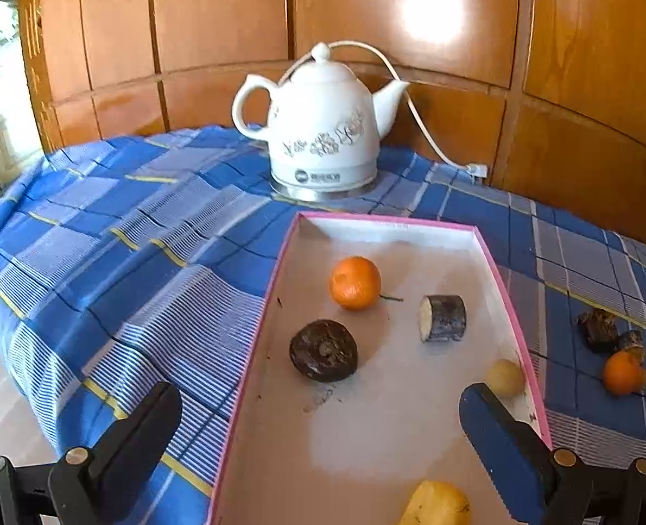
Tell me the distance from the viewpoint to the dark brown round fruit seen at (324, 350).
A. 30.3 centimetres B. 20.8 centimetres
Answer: B.
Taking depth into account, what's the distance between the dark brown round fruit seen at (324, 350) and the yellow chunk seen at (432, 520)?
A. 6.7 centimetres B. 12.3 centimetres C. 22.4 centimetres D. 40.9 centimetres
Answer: B.
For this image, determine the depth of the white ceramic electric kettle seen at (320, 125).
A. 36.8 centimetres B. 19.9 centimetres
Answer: A.
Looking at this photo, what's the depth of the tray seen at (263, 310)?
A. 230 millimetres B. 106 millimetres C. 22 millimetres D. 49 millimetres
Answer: A.
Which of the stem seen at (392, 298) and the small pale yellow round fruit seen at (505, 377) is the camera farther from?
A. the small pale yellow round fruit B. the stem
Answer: B.
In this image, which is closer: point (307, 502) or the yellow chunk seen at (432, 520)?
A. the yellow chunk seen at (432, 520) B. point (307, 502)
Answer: A.
